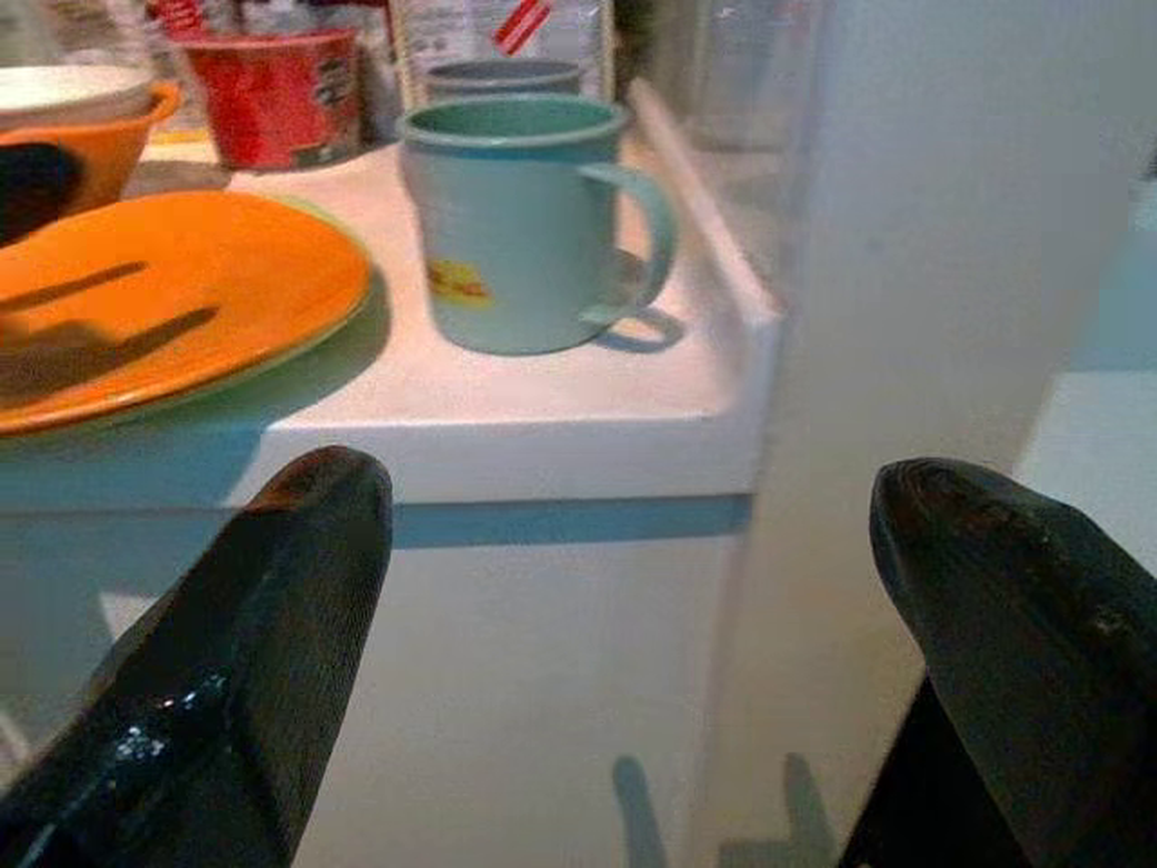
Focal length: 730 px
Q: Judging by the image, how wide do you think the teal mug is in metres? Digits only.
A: 0.088
